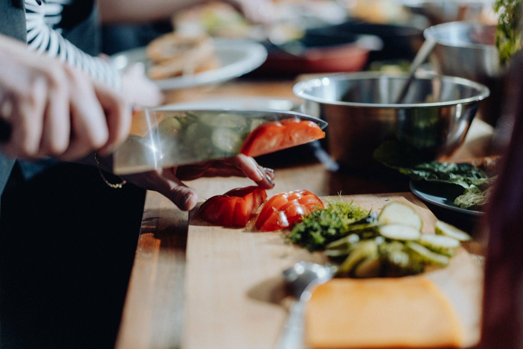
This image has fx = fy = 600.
Q1. Would the chef's knife make it through a 70 millimetres-wide passage? (Y/N)
A1. Y

Q2. Confirm or deny: the red tomato wedge seen at (280, 136) is wider than 40 millimetres. (Y/N)
A2. N

Q3. Work out how long the red tomato wedge seen at (280, 136) is.
A3. 73 millimetres

Q4. Tell me how long the white plate seen at (225, 53) is, end to end.
A4. 264 millimetres

Q5. Along the viewing direction, how far away is the white plate seen at (225, 53)?
A5. 1140 millimetres

